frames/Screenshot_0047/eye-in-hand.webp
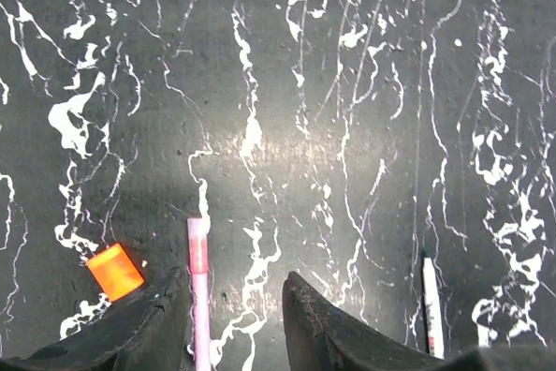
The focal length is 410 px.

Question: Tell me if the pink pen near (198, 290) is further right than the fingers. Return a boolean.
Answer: False

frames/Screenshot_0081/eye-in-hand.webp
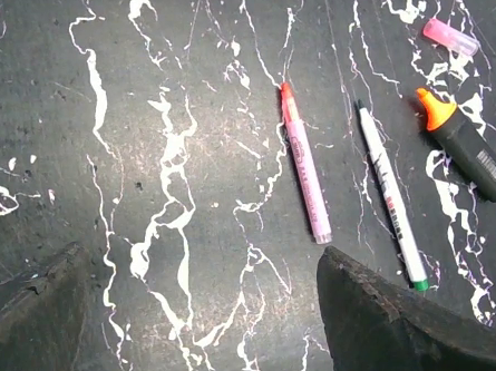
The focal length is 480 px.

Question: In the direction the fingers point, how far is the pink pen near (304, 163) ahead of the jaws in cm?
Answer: Roughly 13.0cm ahead of the tips.

